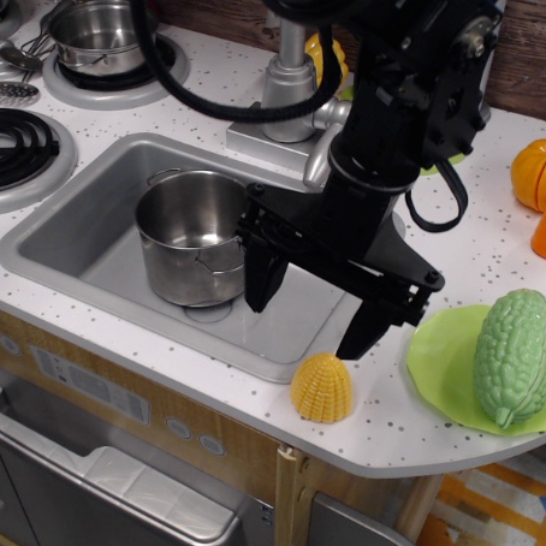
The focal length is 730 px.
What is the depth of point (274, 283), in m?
0.395
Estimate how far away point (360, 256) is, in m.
0.333
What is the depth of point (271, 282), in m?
0.382
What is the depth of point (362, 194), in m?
0.312
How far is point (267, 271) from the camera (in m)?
0.360
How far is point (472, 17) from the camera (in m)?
0.247
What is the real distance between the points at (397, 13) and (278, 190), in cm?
13.3
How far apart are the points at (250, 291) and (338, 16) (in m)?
0.190
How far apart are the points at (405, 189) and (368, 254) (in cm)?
4.3
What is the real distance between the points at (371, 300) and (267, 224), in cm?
6.1
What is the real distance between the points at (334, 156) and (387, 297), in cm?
7.5
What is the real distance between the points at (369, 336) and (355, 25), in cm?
16.8
